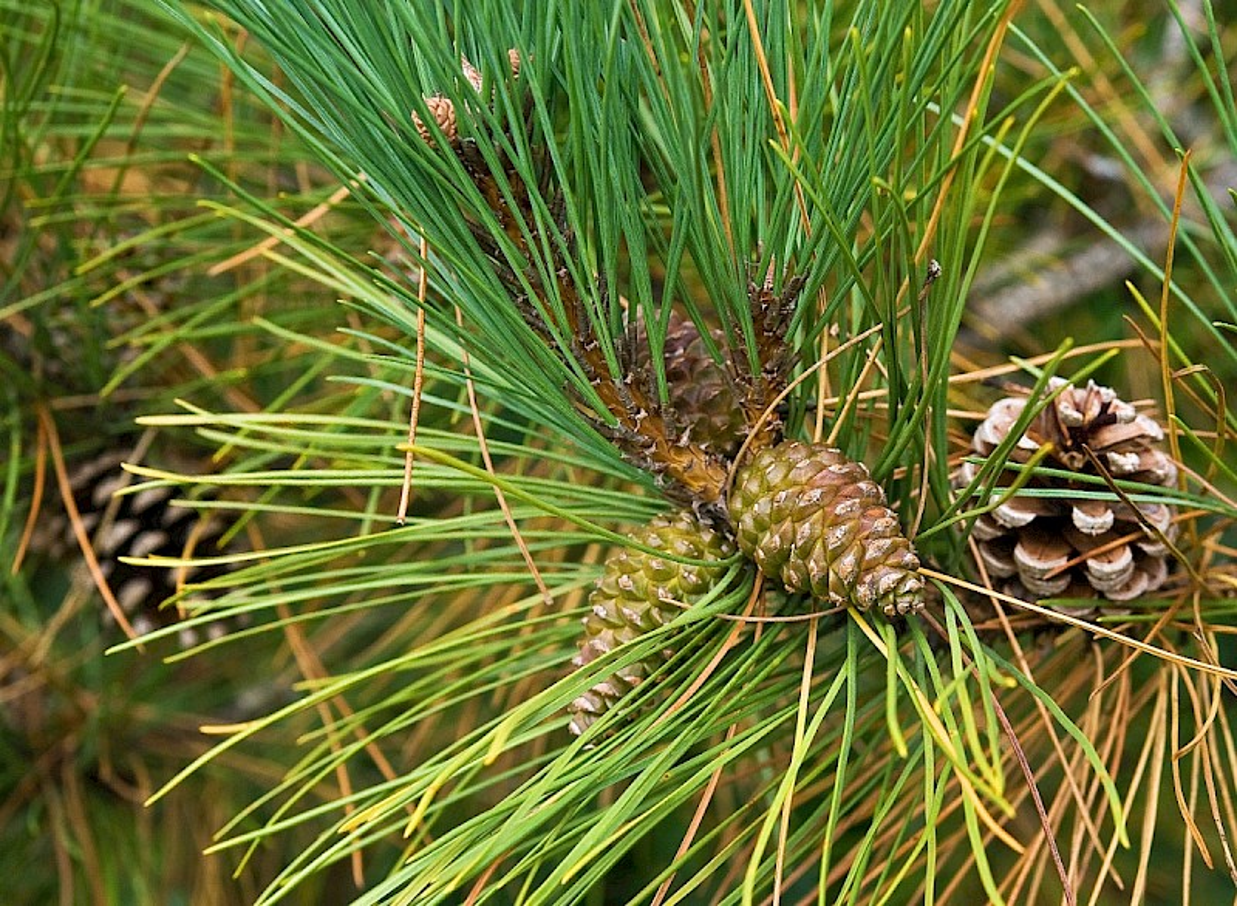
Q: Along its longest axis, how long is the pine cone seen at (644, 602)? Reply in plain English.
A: 5.9 centimeters end to end.
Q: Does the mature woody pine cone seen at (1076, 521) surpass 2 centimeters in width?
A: yes
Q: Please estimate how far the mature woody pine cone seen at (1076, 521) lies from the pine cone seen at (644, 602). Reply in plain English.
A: ~10.9 centimeters
